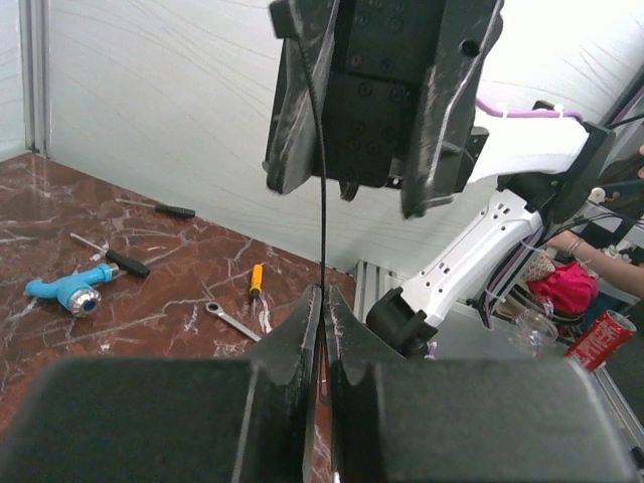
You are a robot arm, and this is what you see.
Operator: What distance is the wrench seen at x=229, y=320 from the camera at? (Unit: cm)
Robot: approx. 58.3 cm
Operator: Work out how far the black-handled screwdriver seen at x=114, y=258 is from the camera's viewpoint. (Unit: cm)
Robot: approx. 59.6 cm
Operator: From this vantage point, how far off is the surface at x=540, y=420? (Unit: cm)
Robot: approx. 3.1 cm
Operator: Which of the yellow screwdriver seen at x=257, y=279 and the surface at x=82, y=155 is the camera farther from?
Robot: the surface at x=82, y=155
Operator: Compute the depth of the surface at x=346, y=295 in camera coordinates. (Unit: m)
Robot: approx. 0.747 m
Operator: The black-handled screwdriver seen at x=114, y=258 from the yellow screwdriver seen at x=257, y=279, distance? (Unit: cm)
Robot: approx. 22.2 cm
